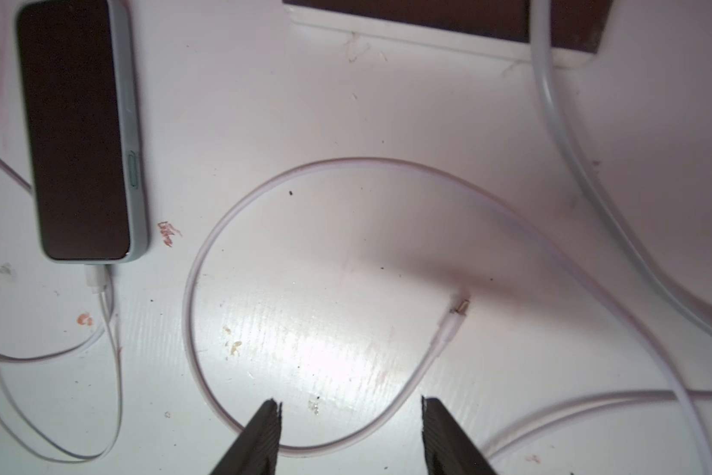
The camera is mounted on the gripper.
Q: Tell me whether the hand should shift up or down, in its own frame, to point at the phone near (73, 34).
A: Up.
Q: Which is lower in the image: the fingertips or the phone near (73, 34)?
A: The fingertips.
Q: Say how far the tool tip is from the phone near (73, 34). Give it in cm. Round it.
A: Around 25 centimetres.
